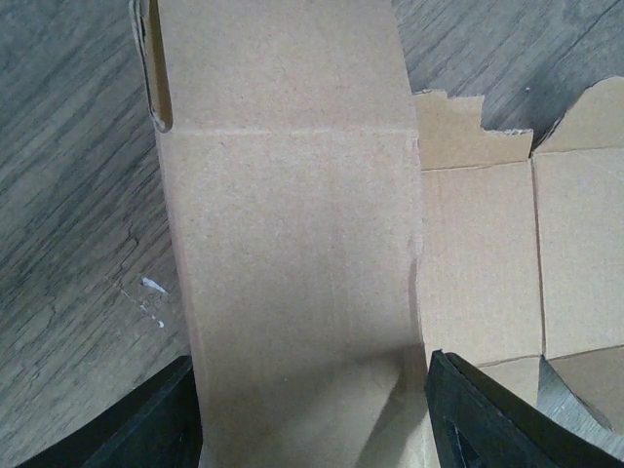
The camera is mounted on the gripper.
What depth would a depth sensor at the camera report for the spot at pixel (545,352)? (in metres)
0.198 m
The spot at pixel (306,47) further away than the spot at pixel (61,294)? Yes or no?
No
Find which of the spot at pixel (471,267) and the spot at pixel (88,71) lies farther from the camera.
The spot at pixel (471,267)
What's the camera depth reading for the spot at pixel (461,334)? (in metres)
0.190 m
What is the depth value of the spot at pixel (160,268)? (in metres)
0.168 m
